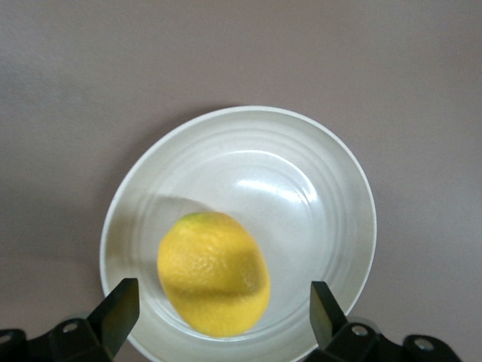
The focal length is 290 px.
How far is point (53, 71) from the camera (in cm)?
17.1
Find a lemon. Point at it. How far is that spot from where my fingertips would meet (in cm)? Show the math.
Where the fingertips would meet: pixel (225, 294), depth ~ 16.4 cm
Lemon: pixel (212, 265), depth ~ 15.8 cm
Forward = object depth - fingertip depth = 15.8 - 16.4 = -0.6 cm
Right of the fingertips ~ -0.7 cm
Down from the fingertips ~ -1.8 cm
Straight-line distance = sqrt(forward**2 + right**2 + down**2) = sqrt((-0.6)**2 + (-0.7)**2 + (-1.8)**2) = 2.0 cm
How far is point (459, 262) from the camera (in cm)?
29.5
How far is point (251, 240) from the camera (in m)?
0.177
